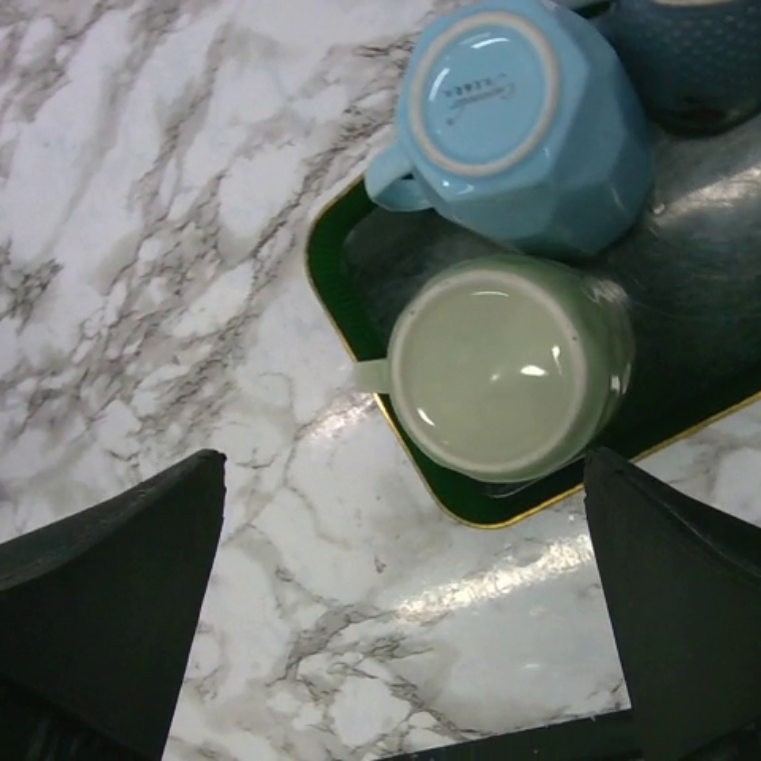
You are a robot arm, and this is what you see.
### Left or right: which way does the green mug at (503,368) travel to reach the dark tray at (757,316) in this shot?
right

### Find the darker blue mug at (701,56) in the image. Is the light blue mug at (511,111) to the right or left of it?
left

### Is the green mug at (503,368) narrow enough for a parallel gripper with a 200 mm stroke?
yep

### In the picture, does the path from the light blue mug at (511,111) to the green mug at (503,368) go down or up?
down

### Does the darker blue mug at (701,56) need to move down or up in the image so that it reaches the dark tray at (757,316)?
down

